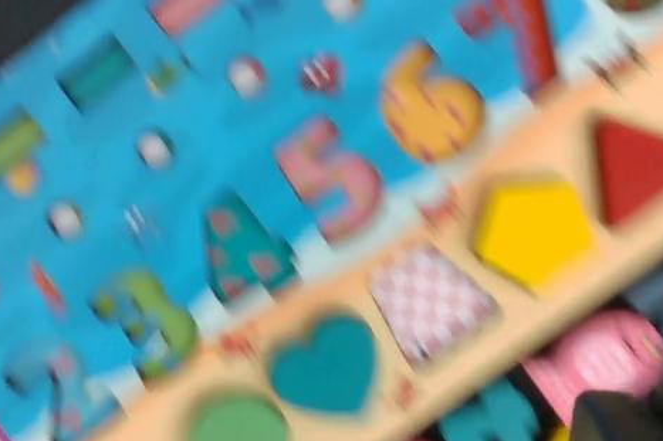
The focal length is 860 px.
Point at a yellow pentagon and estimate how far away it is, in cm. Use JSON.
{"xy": [533, 233], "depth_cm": 27.1}
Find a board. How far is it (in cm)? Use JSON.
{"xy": [239, 169], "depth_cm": 28.3}
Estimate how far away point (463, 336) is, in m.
0.281
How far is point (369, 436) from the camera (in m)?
0.280
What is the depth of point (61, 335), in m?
0.295
